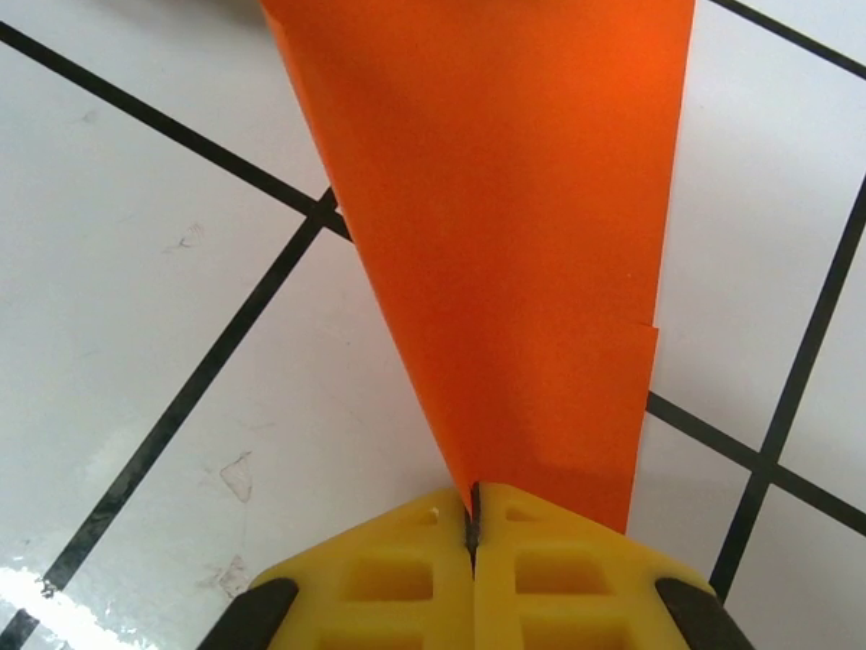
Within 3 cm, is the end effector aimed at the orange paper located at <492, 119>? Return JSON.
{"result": false}
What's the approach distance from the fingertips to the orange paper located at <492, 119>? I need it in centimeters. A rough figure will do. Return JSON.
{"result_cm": 4}
